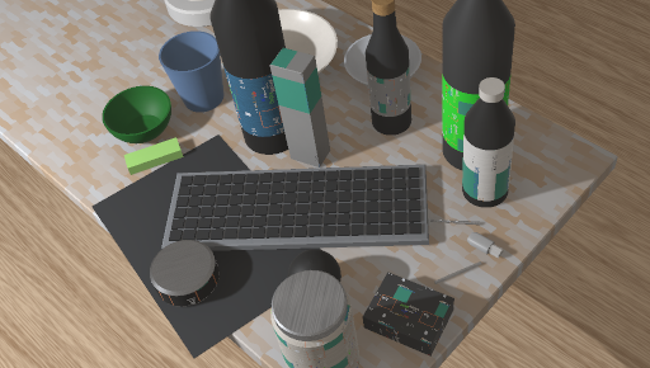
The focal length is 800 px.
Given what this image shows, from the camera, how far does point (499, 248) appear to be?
1.033 meters

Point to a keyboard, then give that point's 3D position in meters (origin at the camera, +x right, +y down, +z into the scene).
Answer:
[301,208], at (-0.032, 0.034, 1.099)

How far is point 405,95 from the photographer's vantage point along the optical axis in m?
1.137

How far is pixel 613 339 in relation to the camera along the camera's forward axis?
1.626 metres

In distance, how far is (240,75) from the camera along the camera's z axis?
1.070m

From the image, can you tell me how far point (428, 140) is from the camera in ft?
3.852

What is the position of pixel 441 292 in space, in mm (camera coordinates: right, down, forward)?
(147, 137, 1014)

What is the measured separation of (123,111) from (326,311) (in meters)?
0.569

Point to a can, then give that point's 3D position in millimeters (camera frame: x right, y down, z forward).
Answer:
(184, 273), at (-178, 114, 1033)

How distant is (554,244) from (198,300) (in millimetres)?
1005

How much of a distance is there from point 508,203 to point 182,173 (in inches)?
18.27

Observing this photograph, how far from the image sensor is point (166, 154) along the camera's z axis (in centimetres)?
119.2

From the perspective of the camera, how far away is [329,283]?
0.871 meters

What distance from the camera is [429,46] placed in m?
2.231

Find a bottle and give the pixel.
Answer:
(250, 53)

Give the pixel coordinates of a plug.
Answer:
(484, 244)

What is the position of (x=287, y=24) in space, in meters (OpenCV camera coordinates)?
(-0.063, -0.266, 1.344)

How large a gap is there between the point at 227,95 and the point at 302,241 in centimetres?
32.6
